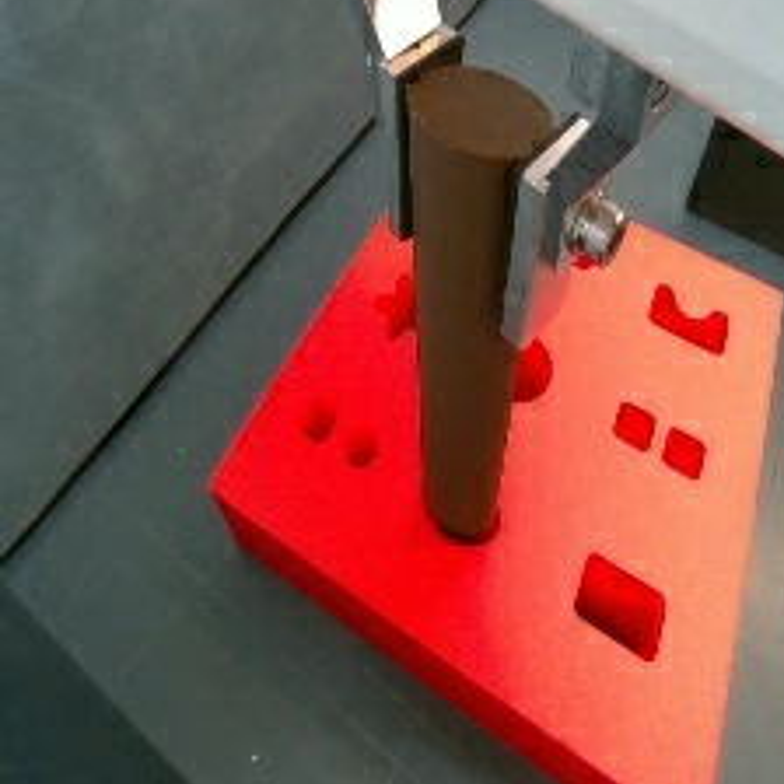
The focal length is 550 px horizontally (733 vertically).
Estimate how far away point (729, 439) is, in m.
0.27
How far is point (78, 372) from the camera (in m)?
0.31
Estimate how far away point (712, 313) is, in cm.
30.5
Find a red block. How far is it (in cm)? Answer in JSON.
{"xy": [540, 642], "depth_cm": 22.3}
